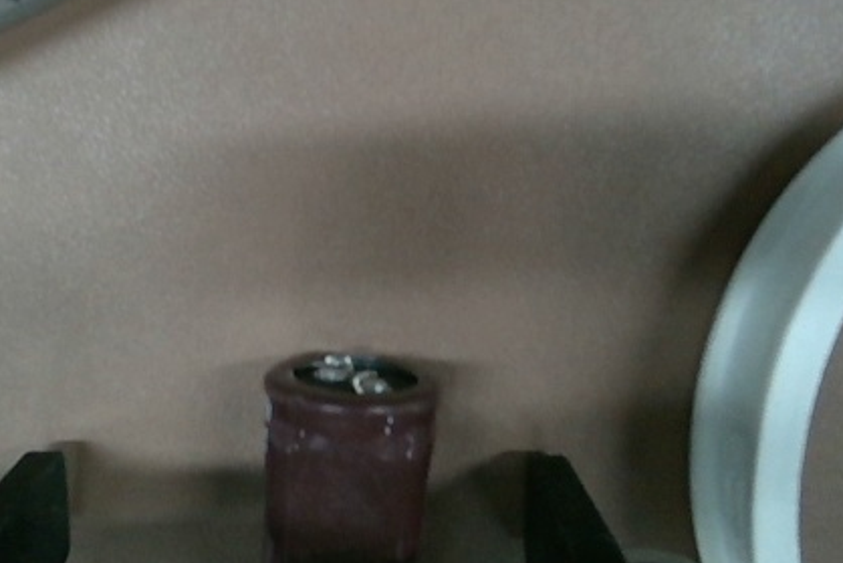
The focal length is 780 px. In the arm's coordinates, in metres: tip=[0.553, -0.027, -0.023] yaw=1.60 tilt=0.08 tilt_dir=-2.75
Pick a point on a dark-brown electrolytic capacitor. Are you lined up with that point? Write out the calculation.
Dark-brown electrolytic capacitor: at (347, 487)
Going straight down, the gripper lands at: (296, 498)
Gap right in the image ≈ 0.013 m
Gap up in the image ≈ 0.018 m
Image right, in the arm's axes = (cos(yaw), sin(yaw)) = (cos(1.60), sin(1.60)) = (-0.029, 1.000)
Image up, in the arm's axes = (-sin(yaw), cos(yaw)) = (-1.000, -0.029)
Move = gap right * image right + gap up * image up = 0.013 * (-0.029, 1.000) + 0.018 * (-1.000, -0.029) = (-0.018, 0.012) m
Target = tip + move = (0.553, -0.027) + (-0.018, 0.012) = (0.535, -0.015) m
Length of the move = sqrt((-0.018)^2 + 0.012^2) = 0.022 m
Lined up (within 0.02 m)? 0.022 >= 0.02, so no
